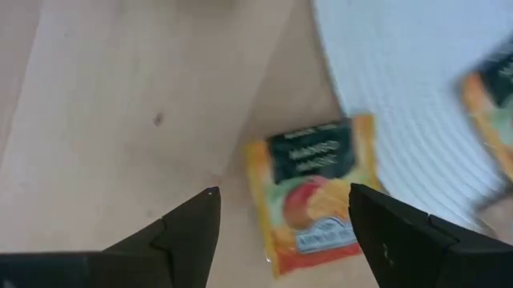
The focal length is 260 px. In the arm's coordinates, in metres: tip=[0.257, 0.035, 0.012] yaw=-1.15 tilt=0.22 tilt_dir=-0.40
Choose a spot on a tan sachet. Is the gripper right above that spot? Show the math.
Tan sachet: at (314, 191)
Going straight down, the gripper lands at: (276, 182)
Offset right in the image ≈ 0.019 m
Offset up in the image ≈ -0.005 m
Image right, in the arm's axes = (cos(yaw), sin(yaw)) = (cos(-1.15), sin(-1.15)) = (0.408, -0.913)
Image up, in the arm's axes = (-sin(yaw), cos(yaw)) = (0.913, 0.408)
Move = offset right × image right + offset up × image up = 0.019 × (0.408, -0.913) + (-0.005) × (0.913, 0.408) = (0.003, -0.019) m
Goal = tip + move = (0.257, 0.035) + (0.003, -0.019) = (0.260, 0.016) m
Length of the move = √(0.003² + (-0.019)²) = 0.019 m
Lined up (within 0.02 m)? 0.019 < 0.02, so yes
